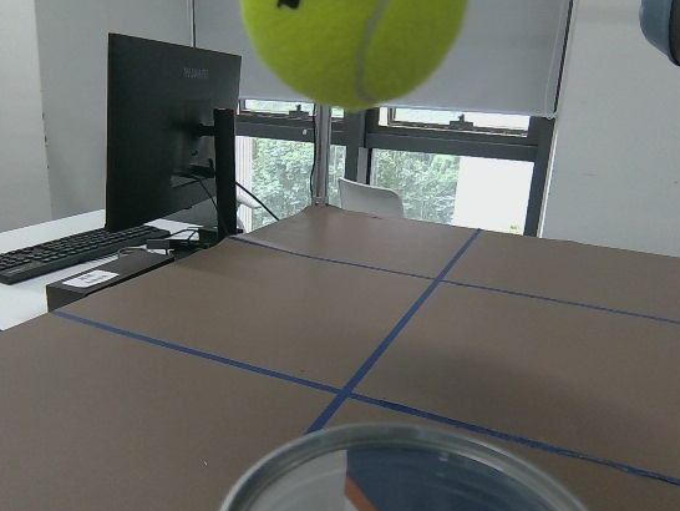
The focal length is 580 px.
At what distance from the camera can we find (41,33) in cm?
199.3

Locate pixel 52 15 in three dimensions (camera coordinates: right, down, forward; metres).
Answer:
(-1.011, -0.845, 2.020)

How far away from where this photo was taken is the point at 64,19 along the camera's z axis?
6.776 feet

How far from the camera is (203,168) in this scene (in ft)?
3.986

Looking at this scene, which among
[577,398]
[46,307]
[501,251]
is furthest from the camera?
[501,251]

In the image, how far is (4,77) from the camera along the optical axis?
205.7 centimetres

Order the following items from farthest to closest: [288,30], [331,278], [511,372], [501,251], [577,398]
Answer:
[501,251]
[331,278]
[511,372]
[577,398]
[288,30]

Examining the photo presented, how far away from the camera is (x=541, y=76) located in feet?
7.623

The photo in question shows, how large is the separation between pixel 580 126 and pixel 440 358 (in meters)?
1.863

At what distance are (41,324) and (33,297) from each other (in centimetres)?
38.2

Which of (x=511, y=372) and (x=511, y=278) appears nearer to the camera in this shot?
(x=511, y=372)

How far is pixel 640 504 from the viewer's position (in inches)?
17.45

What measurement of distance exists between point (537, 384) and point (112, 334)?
18.72 inches

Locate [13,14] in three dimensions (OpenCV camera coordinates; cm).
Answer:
(-113.3, -83.6, 198.1)

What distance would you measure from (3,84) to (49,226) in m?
0.963

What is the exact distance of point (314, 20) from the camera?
16.4 centimetres

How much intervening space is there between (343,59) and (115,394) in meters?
0.471

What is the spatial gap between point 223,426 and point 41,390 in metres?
0.184

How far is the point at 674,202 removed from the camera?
85.09 inches

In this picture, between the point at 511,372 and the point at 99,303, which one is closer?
the point at 511,372

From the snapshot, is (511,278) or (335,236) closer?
(511,278)

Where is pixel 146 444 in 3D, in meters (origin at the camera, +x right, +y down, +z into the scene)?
(-0.160, 0.156, 0.473)

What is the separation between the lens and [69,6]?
6.828 feet
